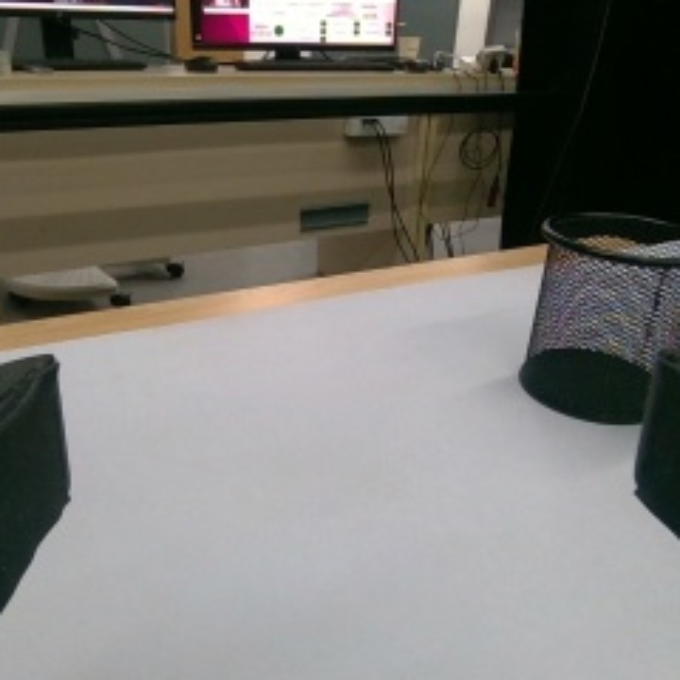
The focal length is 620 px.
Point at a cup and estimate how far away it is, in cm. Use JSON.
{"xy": [624, 262], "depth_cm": 30.1}
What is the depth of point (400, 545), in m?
0.256
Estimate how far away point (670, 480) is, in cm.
8.6
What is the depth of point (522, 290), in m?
0.532
